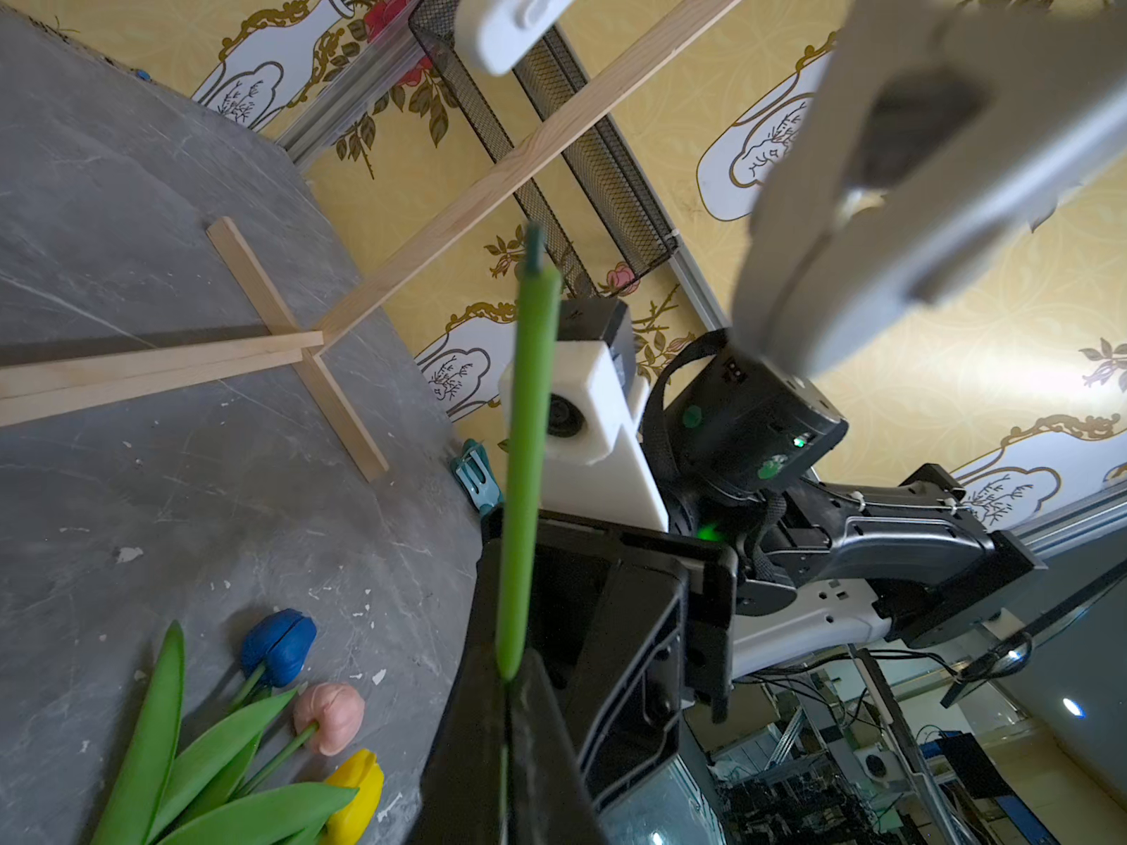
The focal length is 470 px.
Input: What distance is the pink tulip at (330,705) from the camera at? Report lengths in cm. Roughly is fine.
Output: 28 cm, roughly.
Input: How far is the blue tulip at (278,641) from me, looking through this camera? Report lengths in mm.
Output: Maybe 272 mm.
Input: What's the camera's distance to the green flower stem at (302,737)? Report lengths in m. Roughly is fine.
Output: 0.27 m from the camera.
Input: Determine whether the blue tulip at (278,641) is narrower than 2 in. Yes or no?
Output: yes
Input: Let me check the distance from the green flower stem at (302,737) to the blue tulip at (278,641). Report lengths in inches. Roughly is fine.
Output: My estimate is 2 in.
